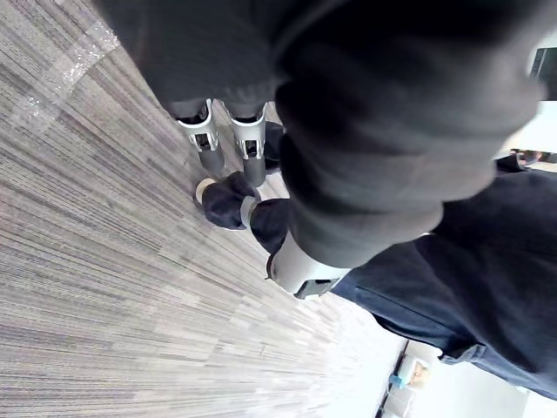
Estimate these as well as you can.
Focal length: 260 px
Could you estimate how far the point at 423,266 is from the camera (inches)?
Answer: 17.5
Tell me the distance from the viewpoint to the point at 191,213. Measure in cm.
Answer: 80.3
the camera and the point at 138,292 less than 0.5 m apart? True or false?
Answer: false
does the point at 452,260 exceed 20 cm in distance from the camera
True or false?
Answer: true
